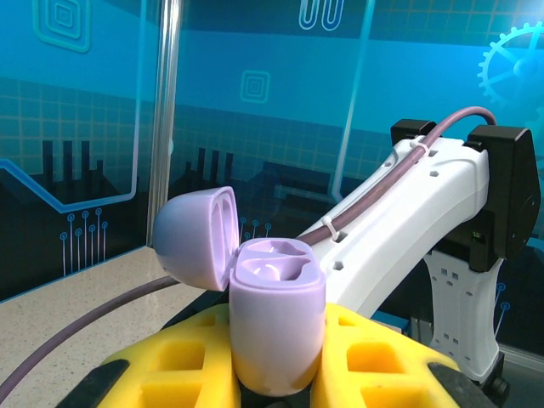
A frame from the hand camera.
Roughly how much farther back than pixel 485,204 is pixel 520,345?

45.5 cm

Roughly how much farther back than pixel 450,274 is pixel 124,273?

46.9 cm

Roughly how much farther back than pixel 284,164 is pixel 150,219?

14.2 cm

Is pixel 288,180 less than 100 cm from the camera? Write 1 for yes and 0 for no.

1

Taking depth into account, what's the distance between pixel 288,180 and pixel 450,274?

54.6 cm

